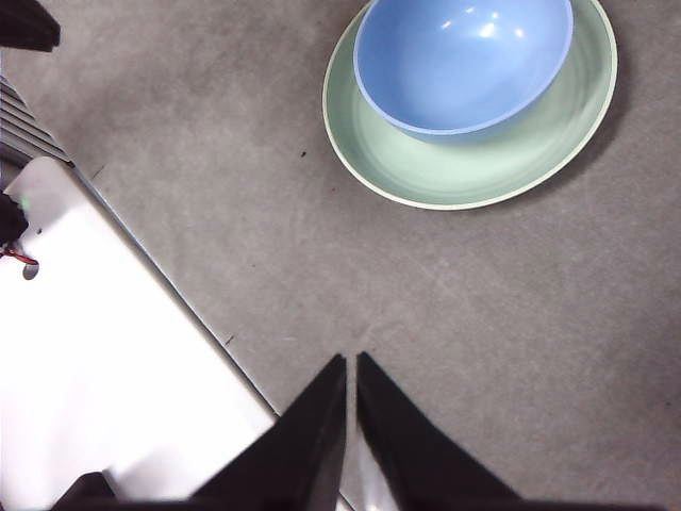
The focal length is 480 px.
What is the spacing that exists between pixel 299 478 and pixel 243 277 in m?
0.32

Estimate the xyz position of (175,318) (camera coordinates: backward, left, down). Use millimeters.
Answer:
(-384, 139, 52)

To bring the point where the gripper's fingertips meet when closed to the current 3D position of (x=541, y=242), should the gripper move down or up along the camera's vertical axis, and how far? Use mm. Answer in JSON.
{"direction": "up", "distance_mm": 37}

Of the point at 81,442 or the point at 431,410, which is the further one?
the point at 81,442

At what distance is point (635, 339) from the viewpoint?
282 millimetres

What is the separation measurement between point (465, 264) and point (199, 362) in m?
0.21

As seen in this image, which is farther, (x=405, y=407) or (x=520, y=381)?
(x=520, y=381)

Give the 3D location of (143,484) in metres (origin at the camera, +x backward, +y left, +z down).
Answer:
(-0.355, 0.151, 0.170)

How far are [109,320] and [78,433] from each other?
91mm

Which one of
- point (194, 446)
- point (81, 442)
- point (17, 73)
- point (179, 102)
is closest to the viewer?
point (194, 446)

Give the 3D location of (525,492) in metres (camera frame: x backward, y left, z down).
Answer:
(-0.280, -0.102, 0.138)

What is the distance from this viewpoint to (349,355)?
334 millimetres

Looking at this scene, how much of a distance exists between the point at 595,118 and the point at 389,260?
6.21 inches

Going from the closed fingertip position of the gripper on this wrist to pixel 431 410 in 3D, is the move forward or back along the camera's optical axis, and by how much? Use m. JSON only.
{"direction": "forward", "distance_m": 0.184}

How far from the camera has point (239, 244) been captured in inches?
15.16

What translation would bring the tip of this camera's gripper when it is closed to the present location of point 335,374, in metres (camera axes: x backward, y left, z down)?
(0.014, 0.004, -0.002)

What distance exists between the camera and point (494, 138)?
34.1 cm

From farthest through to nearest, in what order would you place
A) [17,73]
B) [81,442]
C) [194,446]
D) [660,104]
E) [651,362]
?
[17,73], [81,442], [194,446], [660,104], [651,362]

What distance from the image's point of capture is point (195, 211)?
407 millimetres

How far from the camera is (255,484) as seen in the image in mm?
69

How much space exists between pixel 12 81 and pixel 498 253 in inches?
21.82

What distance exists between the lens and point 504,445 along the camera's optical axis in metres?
0.29

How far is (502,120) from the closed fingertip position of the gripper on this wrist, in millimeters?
209

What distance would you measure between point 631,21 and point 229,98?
31.8cm

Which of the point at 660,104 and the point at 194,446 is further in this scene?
the point at 194,446

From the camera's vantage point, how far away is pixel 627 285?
0.29 metres

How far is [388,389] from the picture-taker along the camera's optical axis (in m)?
0.10
